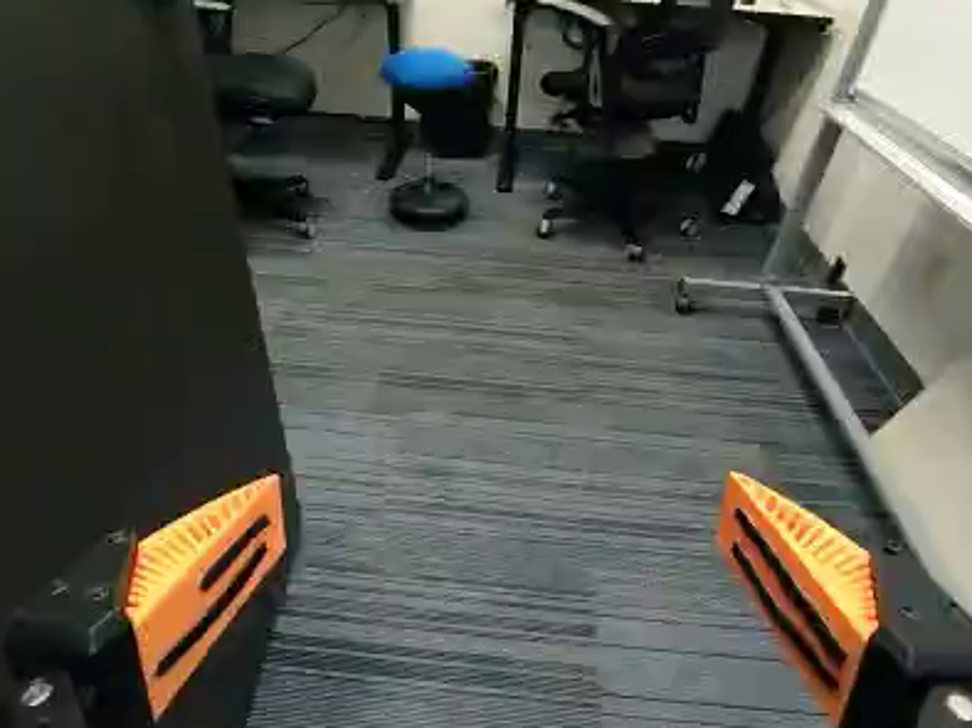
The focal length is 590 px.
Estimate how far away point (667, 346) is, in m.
1.768
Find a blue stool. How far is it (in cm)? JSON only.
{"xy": [432, 82], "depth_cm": 194.6}
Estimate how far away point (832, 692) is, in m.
0.123
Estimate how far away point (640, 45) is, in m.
1.821
